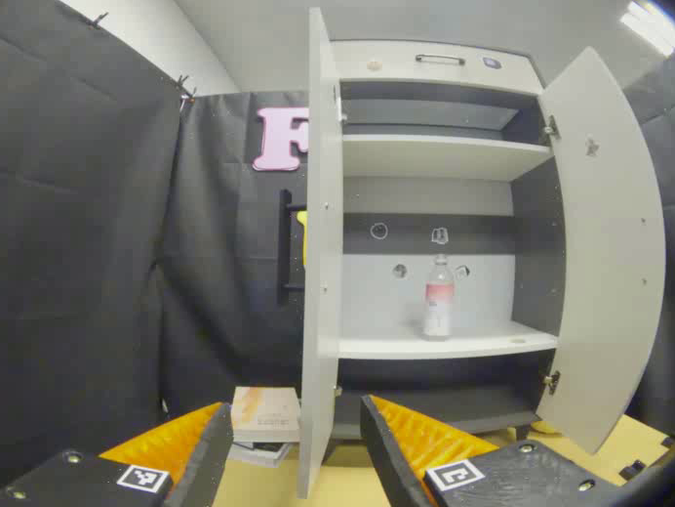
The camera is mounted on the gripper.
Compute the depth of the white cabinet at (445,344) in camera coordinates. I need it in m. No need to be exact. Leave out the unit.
0.66

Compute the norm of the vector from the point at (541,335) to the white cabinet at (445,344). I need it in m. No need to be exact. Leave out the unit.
0.27

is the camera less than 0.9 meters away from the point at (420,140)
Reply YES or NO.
YES

